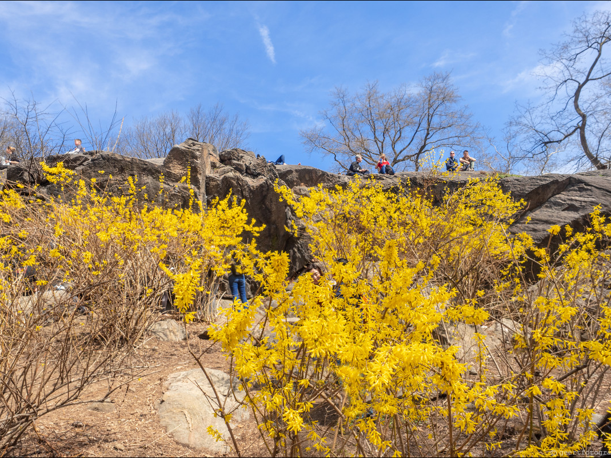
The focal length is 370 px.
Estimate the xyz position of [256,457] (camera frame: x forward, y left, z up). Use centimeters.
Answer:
(329, 44, -204)

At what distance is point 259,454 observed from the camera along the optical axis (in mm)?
3333

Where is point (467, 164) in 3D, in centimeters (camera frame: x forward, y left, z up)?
(1257, -554, 220)

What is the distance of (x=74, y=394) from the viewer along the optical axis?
3048 mm

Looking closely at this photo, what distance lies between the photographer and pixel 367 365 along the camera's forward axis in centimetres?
180

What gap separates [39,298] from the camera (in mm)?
2953

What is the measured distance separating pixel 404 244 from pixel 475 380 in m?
1.92

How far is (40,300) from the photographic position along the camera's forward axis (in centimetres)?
312

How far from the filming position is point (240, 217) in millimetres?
6195

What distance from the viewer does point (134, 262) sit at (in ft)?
15.9

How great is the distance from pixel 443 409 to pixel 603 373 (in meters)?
1.44

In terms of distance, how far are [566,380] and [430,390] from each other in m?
1.71

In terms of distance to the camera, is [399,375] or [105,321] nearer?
[399,375]

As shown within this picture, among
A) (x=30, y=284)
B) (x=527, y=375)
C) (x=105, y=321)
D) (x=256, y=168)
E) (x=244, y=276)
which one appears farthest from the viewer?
(x=256, y=168)

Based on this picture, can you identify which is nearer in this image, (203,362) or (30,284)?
(30,284)

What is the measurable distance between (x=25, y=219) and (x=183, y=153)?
4838 mm

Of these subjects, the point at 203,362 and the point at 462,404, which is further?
the point at 203,362

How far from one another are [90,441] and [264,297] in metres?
2.35

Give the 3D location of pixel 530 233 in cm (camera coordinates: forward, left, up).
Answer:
(940, -573, -12)

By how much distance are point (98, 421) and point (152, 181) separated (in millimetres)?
6339

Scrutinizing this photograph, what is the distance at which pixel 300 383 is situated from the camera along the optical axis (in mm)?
2037

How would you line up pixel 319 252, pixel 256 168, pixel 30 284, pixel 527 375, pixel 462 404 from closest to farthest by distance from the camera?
1. pixel 462 404
2. pixel 527 375
3. pixel 30 284
4. pixel 319 252
5. pixel 256 168

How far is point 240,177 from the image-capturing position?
384 inches
